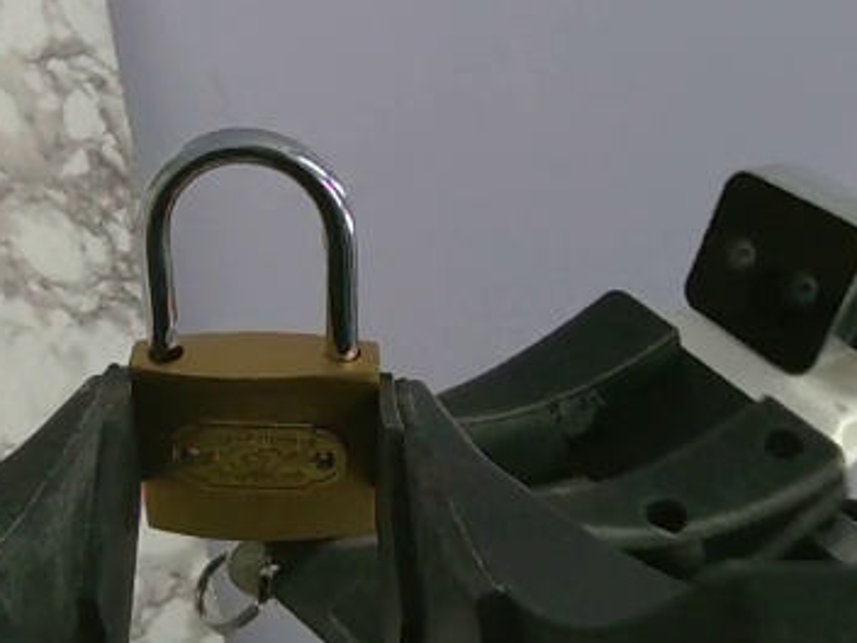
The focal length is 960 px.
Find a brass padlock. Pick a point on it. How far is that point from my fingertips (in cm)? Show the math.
Where the fingertips would meet: pixel (261, 401), depth: about 14.9 cm
Brass padlock: pixel (256, 425), depth: about 13.9 cm
Forward = object depth - fingertip depth = 13.9 - 14.9 = -1.0 cm
Right of the fingertips: about 0.0 cm
Down from the fingertips: about 0.2 cm
Distance = sqrt(forward^2 + right^2 + down^2) = sqrt((-1.0)^2 + 0.0^2 + 0.2^2) = 1.0 cm
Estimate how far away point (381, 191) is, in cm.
75.5
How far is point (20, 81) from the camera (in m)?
0.65
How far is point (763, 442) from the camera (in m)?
0.20
